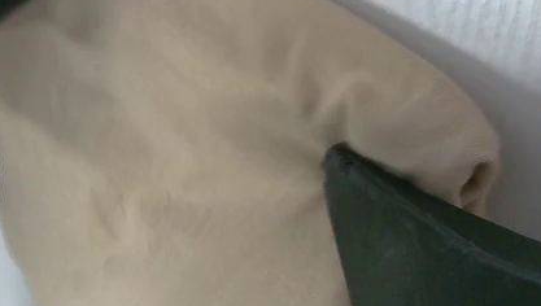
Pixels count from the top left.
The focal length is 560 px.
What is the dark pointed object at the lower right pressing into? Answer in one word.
Fabric
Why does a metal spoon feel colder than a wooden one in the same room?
Metal conducts heat away from your hand faster than wood does.
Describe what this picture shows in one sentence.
A close-up of a wrinkled tan cloth on a white surface, with a dark gripper-like tip pressing into it from the lower right.
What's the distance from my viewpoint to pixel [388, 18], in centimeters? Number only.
14
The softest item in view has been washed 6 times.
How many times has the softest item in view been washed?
6 times
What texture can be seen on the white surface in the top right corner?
It has fine parallel ridges or lines.
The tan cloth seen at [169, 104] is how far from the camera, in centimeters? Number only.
19
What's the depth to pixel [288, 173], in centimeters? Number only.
16
